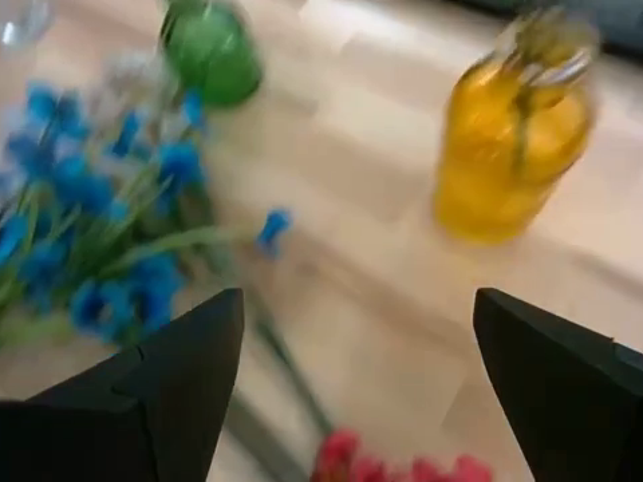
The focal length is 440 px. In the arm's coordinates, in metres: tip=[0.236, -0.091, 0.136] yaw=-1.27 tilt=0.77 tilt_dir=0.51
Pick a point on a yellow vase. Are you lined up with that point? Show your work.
Yellow vase: at (512, 134)
Going straight down, the gripper lands at: (398, 367)
Offset right in the picture ≈ 0.056 m
Offset up in the picture ≈ 0.083 m
Picture right, in the arm's axes = (cos(yaw), sin(yaw)) = (cos(-1.27), sin(-1.27)) = (0.296, -0.955)
Picture up, in the arm's axes = (-sin(yaw), cos(yaw)) = (0.955, 0.296)
Move = offset right × picture right + offset up × picture up = 0.056 × (0.296, -0.955) + 0.083 × (0.955, 0.296) = (0.096, -0.029) m
New position = tip + move = (0.236, -0.091) + (0.096, -0.029) = (0.332, -0.120) m
Length of the move = √(0.096² + (-0.029)²) = 0.100 m
Lined up (within 0.02 m)? 0.100 ≥ 0.02, so no
